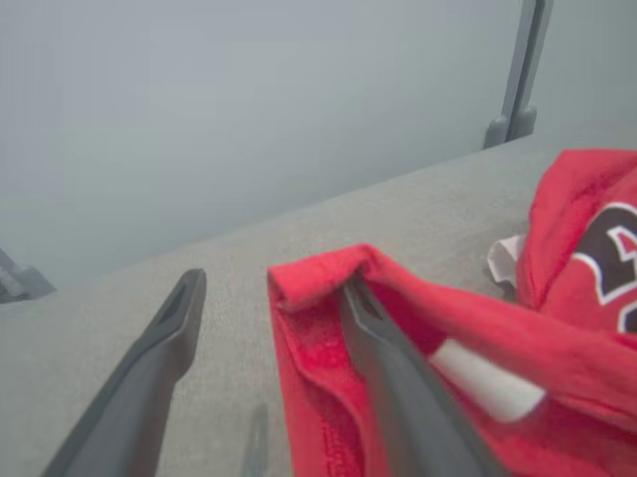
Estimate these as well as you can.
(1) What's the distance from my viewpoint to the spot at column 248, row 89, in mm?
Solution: About 473mm
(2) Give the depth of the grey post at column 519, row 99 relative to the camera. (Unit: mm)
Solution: About 666mm
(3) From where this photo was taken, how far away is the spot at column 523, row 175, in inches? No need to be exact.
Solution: About 12in
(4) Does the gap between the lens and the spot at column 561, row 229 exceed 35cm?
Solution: Nope
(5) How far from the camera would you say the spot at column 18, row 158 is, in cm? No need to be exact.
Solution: About 40cm
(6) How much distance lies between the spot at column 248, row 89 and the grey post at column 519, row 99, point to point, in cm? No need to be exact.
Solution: About 52cm
